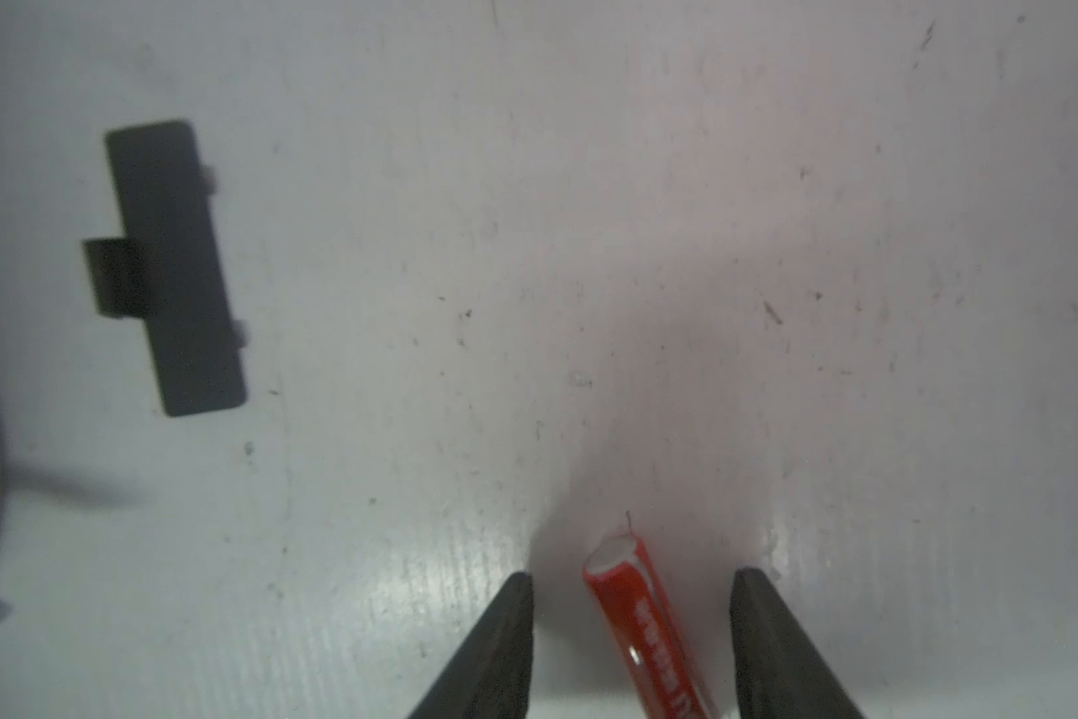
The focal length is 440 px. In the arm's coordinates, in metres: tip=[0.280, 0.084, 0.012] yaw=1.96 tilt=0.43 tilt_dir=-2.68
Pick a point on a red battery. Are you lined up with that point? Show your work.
Red battery: pixel (643, 618)
Going straight down, the gripper lands at: (607, 591)
Offset right in the image: about 0.007 m
Offset up in the image: about 0.000 m
Image right, in the arm's axes = (cos(yaw), sin(yaw)) = (cos(1.96), sin(1.96)) = (-0.379, 0.925)
Image up, in the arm's axes = (-sin(yaw), cos(yaw)) = (-0.925, -0.379)
Move = offset right * image right + offset up * image up = 0.007 * (-0.379, 0.925) + 0.000 * (-0.925, -0.379) = (-0.003, 0.006) m
Target = tip + move = (0.280, 0.084) + (-0.003, 0.006) = (0.277, 0.090) m
Length of the move = sqrt((-0.003)^2 + 0.006^2) = 0.007 m
Lined up (within 0.02 m)? 0.007 < 0.02, so yes
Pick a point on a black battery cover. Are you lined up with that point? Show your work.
Black battery cover: pixel (169, 269)
Going straight down, the gripper lands at: (607, 591)
Offset right in the image: about -0.093 m
Offset up in the image: about 0.064 m
Image right, in the arm's axes = (cos(yaw), sin(yaw)) = (cos(1.96), sin(1.96)) = (-0.379, 0.925)
Image up, in the arm's axes = (-sin(yaw), cos(yaw)) = (-0.925, -0.379)
Move = offset right * image right + offset up * image up = -0.093 * (-0.379, 0.925) + 0.064 * (-0.925, -0.379) = (-0.024, -0.110) m
Target = tip + move = (0.280, 0.084) + (-0.024, -0.110) = (0.256, -0.026) m
Length of the move = sqrt((-0.024)^2 + (-0.110)^2) = 0.113 m
Lined up (within 0.02 m)? 0.113 >= 0.02, so no
